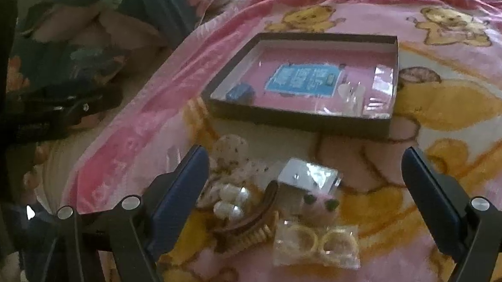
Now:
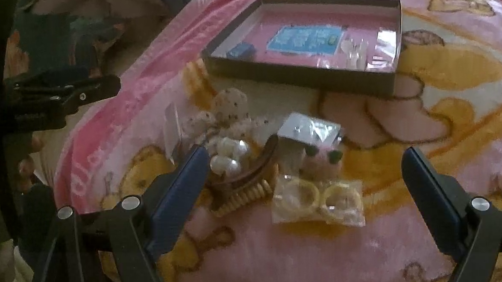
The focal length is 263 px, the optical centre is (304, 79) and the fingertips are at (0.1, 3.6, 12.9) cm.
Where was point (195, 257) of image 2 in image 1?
out of view
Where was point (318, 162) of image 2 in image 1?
[316, 210]
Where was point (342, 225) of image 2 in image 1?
[338, 267]
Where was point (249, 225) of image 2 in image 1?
[252, 267]
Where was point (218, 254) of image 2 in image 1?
out of view
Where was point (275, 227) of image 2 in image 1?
[276, 269]
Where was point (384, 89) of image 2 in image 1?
[380, 133]
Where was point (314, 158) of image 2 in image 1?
[312, 206]
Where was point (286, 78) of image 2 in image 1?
[285, 122]
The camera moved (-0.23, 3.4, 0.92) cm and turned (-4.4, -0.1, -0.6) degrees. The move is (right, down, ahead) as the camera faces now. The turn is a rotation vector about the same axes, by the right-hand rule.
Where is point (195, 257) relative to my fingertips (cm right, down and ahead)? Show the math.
Same point in image 1: out of view, so can't triangulate
Depth ≈ 19.3 cm
Right of the camera ≈ -10.6 cm
Down from the camera ≈ 17.2 cm
From the fingertips = (right, down, depth) - fingertips = (-10.6, 17.2, 19.3) - (0.1, 3.6, 12.9) = (-10.7, 13.6, 6.4) cm
If I closed now, would that point be between the fingertips? no
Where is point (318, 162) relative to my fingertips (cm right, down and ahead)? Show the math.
Same point in image 1: (316, 210)
Lens distortion: too large to triangulate
Depth ≈ 23.7 cm
Right of the camera ≈ 1.2 cm
Down from the camera ≈ 7.8 cm
From the fingertips = (right, down, depth) - fingertips = (1.2, 7.8, 23.7) - (0.1, 3.6, 12.9) = (1.1, 4.2, 10.8) cm
If I closed now, would that point be between the fingertips? no
